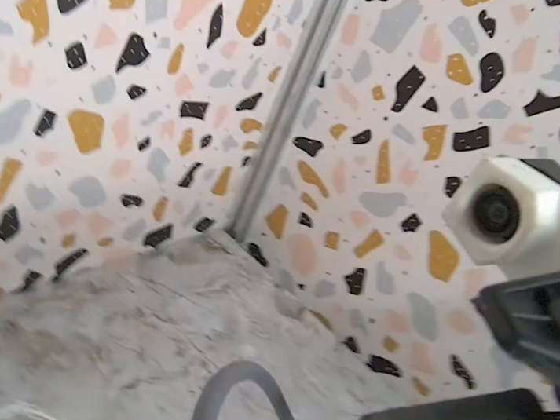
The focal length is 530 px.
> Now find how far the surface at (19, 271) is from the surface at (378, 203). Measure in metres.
About 0.478 metres, straight-line.
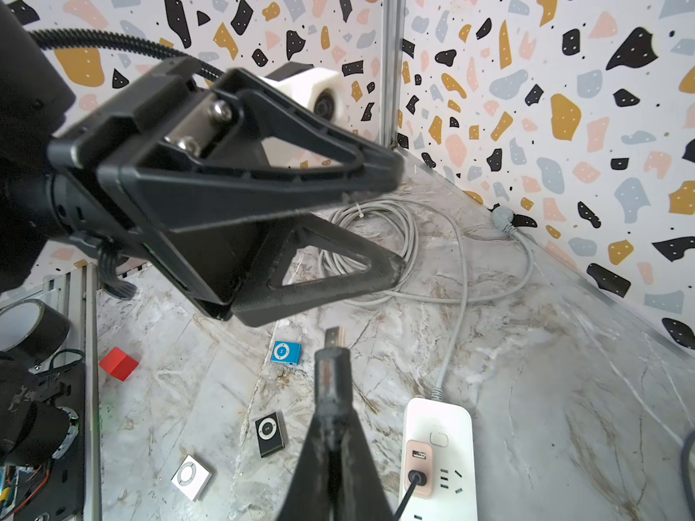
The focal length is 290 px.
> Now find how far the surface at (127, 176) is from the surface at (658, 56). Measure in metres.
About 0.507 metres, straight-line.
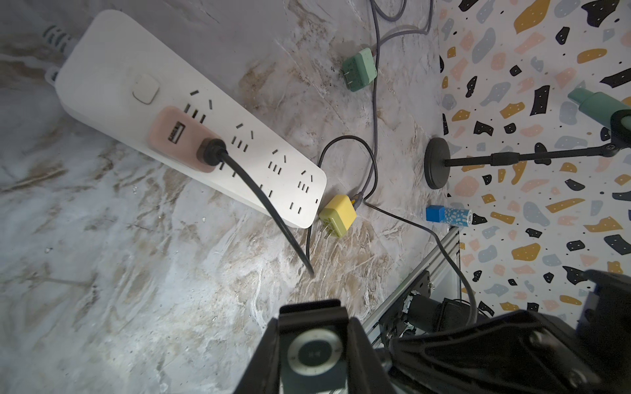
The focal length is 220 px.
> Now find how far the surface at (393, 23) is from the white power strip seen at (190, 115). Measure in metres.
About 0.408 metres, straight-line.
